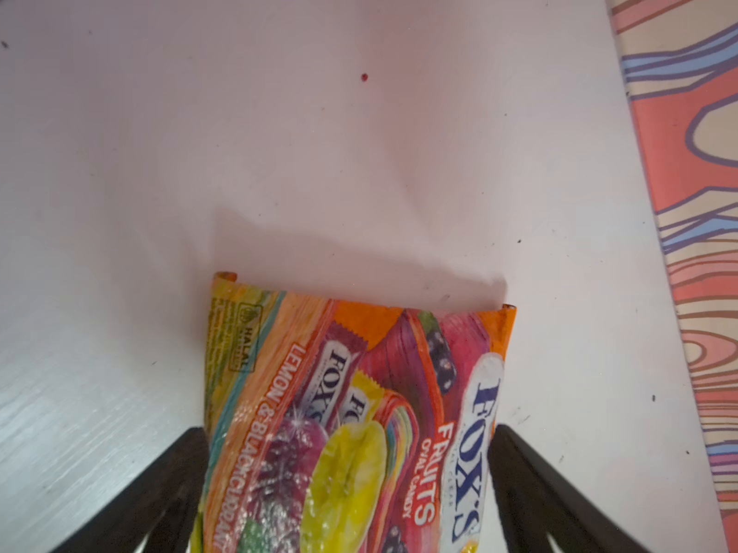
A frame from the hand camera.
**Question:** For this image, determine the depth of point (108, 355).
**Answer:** About 0.098 m

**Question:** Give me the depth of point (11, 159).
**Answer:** About 0.081 m

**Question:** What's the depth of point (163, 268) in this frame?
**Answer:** About 0.102 m

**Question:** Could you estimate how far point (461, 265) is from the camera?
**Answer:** About 0.168 m

